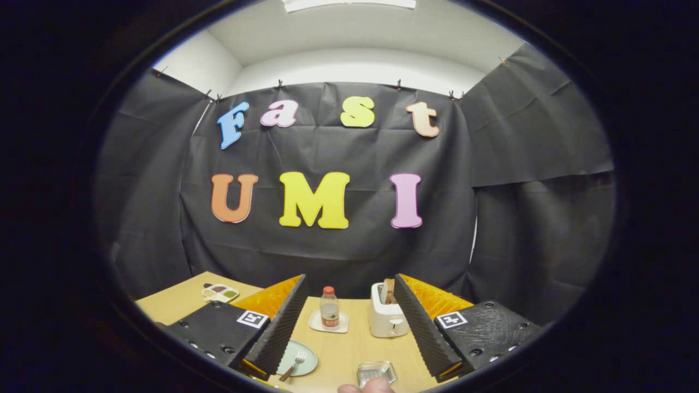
Going straight from the white toaster seen at (386, 317) to the small bottle seen at (329, 307) covers 16.6 cm.
Of point (317, 125) and the small bottle seen at (329, 307), the camera is farther from point (317, 125).
Along the camera's viewing axis, the white toaster seen at (386, 317) is 36.1 cm out.
Of point (400, 179) and point (416, 322), the one sitting further away is point (400, 179).
In this image, the depth of point (375, 113) is roughly 85.6 cm.
Point (461, 121) is at a depth of 86.9 cm.
